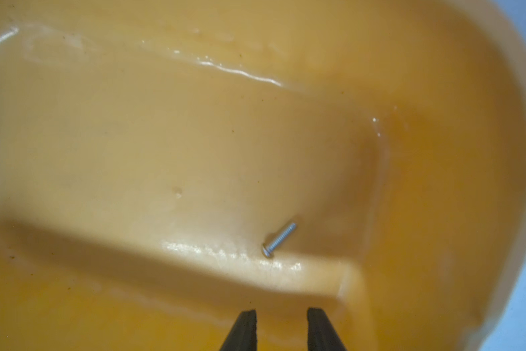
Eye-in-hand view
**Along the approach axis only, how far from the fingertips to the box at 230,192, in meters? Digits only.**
0.049

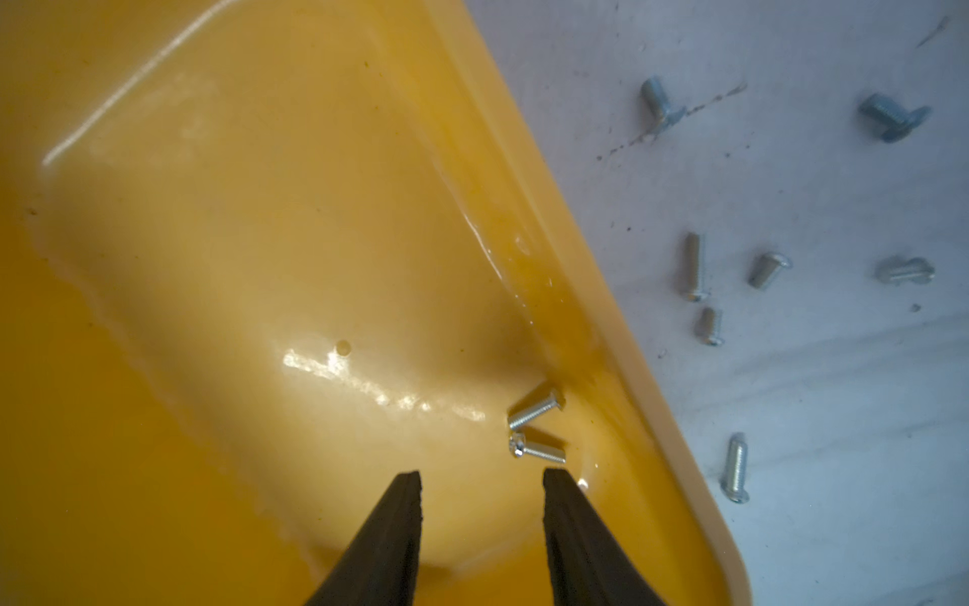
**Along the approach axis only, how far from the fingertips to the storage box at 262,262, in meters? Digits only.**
0.053

